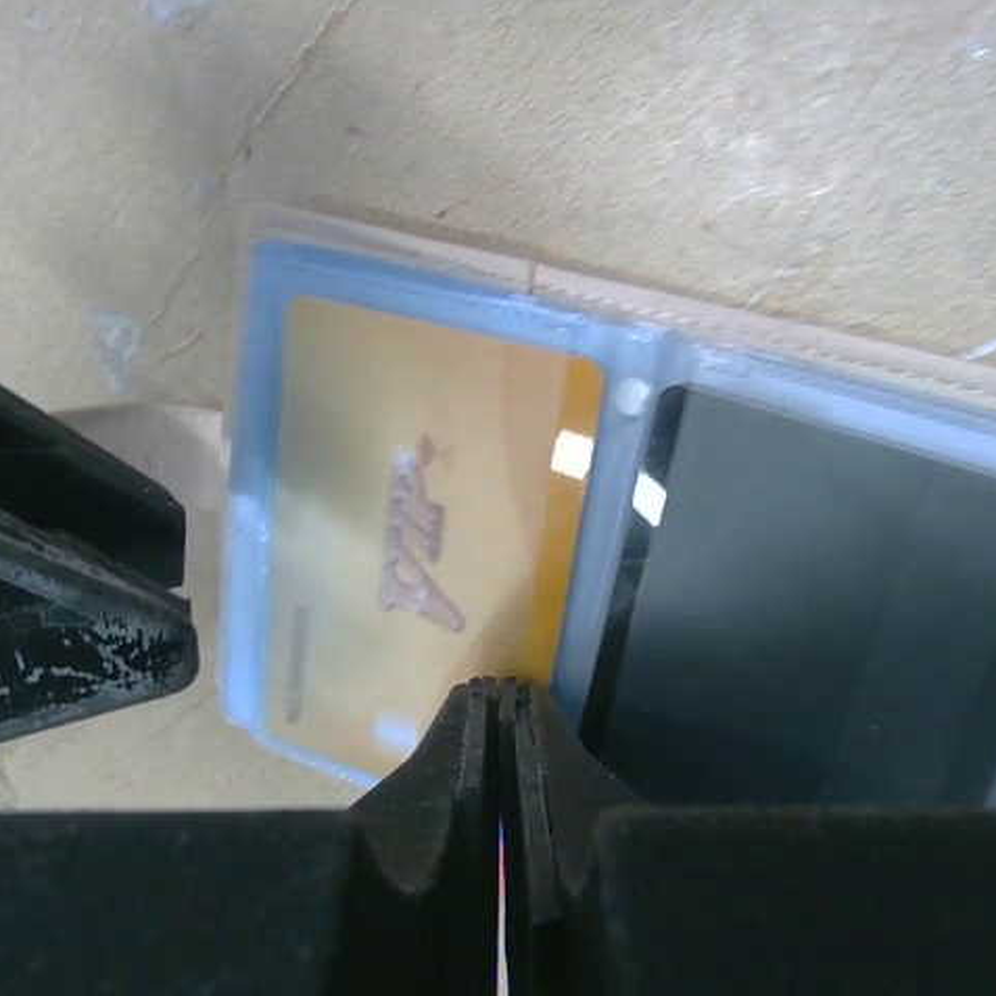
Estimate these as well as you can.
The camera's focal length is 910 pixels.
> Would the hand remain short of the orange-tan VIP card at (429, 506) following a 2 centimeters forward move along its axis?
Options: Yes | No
Yes
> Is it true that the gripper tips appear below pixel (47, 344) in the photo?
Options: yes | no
yes
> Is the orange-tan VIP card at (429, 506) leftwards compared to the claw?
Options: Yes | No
Yes
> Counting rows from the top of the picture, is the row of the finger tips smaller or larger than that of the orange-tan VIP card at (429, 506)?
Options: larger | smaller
larger
